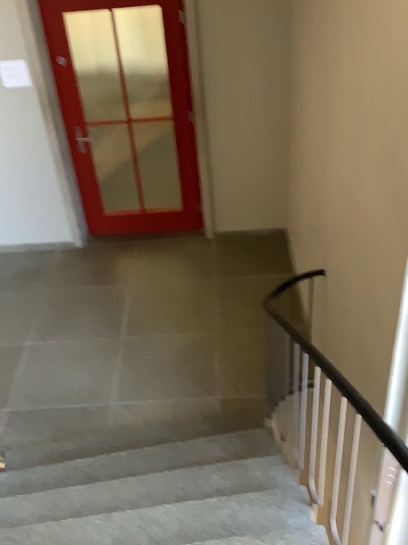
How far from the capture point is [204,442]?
379cm

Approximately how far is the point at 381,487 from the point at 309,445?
14.6 inches

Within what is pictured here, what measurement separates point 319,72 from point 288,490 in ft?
7.56

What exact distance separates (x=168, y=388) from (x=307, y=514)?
1.80 meters

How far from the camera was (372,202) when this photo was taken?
97.2 inches

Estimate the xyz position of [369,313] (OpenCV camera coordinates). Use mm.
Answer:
(683, 168, 2626)

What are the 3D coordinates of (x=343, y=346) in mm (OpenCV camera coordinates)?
(734, 391, 3366)

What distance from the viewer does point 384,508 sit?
2.65 meters

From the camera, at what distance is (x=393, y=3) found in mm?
2076

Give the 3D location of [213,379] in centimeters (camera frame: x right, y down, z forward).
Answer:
(7, 75, 447)

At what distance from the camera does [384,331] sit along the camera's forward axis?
2.36 m

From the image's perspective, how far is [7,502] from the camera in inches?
131

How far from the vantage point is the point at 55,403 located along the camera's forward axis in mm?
4396

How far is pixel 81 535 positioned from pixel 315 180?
2.48 m

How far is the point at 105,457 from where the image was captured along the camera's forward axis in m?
3.78

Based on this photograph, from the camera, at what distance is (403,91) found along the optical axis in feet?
6.68
